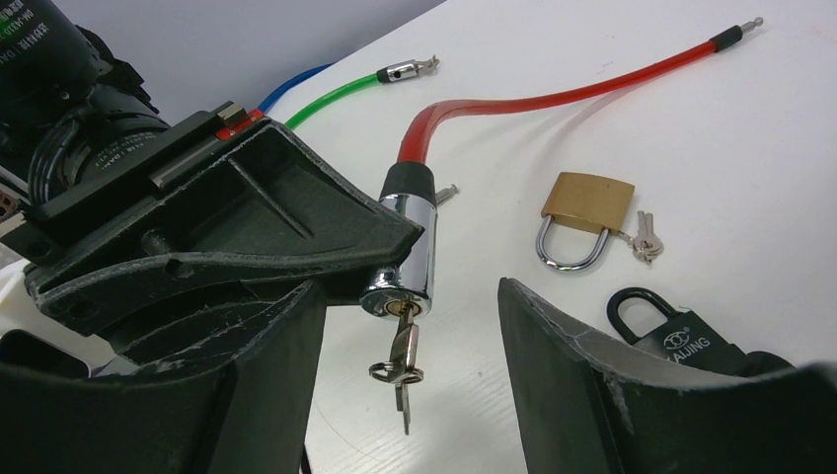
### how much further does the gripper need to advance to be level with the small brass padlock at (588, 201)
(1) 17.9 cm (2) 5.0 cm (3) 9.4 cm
1

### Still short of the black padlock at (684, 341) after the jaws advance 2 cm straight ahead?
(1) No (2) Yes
2

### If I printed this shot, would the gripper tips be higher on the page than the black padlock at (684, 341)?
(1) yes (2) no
1

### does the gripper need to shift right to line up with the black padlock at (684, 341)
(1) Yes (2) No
1

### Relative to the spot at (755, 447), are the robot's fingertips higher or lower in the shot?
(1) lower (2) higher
2

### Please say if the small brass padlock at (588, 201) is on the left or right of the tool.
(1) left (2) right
2

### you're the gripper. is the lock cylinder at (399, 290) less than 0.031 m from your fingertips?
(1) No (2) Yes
2

